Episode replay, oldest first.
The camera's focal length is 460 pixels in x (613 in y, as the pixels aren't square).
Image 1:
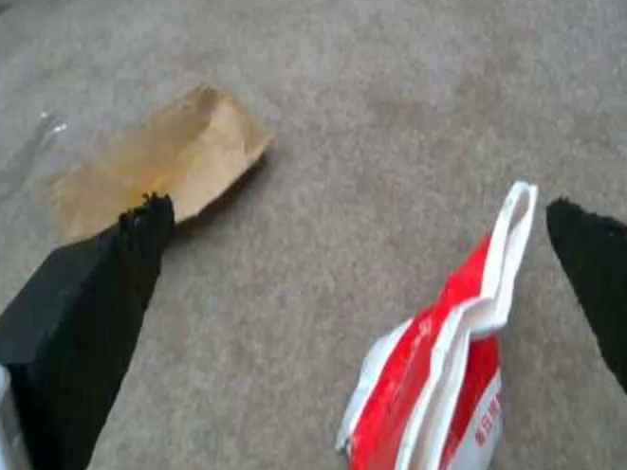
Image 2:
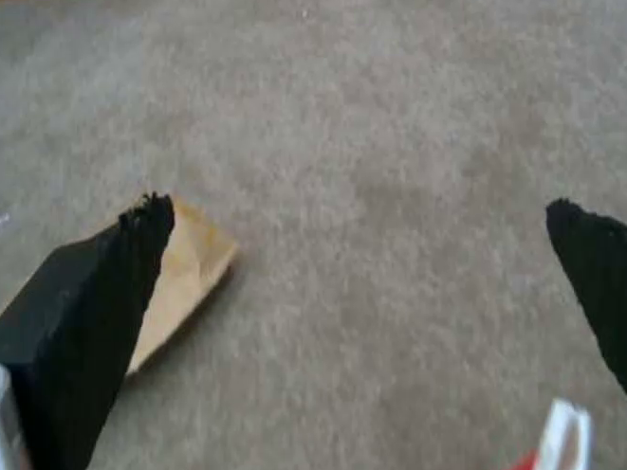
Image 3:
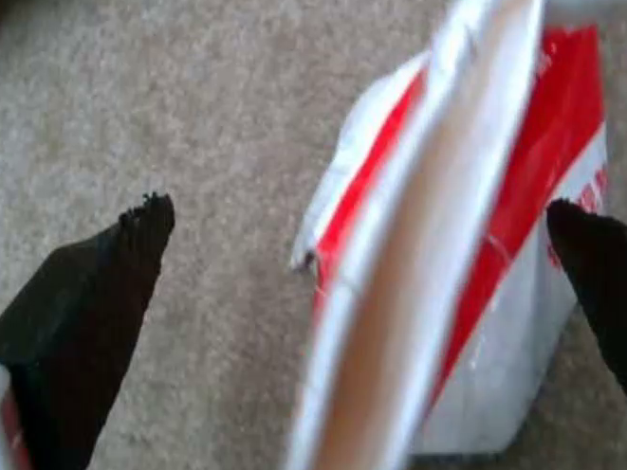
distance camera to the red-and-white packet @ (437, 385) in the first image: 18.6 centimetres
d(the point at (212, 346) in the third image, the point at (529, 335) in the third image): 9.3 centimetres
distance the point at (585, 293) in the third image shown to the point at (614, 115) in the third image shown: 5.9 centimetres
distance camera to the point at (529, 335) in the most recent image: 11.8 centimetres
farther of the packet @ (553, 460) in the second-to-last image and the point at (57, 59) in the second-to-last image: the point at (57, 59) in the second-to-last image
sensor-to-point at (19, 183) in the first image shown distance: 47.3 centimetres
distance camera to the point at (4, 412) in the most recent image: 6.6 centimetres
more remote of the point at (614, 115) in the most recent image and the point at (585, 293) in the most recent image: the point at (614, 115) in the most recent image
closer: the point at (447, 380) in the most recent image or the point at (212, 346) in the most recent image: the point at (447, 380) in the most recent image
